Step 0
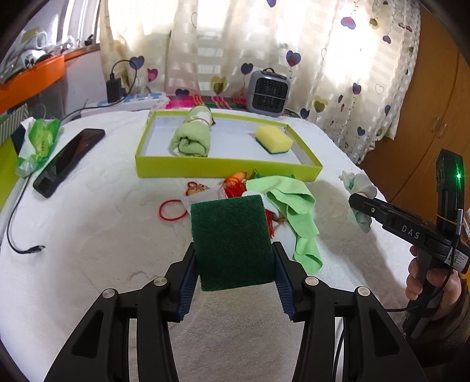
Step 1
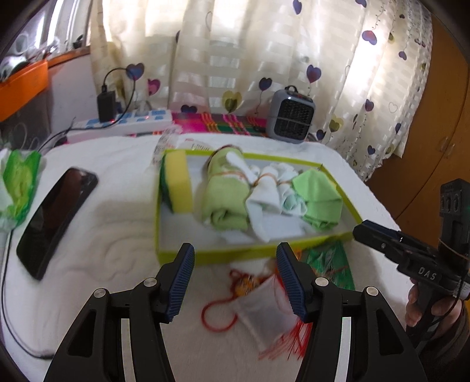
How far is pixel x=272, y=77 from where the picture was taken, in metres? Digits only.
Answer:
0.409
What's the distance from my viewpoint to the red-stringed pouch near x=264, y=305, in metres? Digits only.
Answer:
0.142
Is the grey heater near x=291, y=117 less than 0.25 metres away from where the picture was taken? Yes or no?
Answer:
no
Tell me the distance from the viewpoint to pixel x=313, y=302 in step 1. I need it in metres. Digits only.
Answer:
0.065
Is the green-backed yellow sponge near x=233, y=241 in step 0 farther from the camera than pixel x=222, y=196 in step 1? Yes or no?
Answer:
no
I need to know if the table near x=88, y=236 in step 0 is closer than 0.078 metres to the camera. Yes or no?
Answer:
no
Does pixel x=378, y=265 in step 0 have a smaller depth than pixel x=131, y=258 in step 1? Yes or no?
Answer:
no
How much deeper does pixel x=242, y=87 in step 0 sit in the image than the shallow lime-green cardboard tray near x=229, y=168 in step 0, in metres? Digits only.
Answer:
0.299
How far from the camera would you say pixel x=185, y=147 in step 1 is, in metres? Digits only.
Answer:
0.270
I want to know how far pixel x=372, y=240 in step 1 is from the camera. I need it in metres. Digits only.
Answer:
0.138
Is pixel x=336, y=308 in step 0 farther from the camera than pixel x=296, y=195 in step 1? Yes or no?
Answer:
no
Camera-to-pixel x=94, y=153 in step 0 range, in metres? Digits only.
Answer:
0.226
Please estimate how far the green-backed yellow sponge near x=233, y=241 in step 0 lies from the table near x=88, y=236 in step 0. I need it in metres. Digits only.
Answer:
0.167
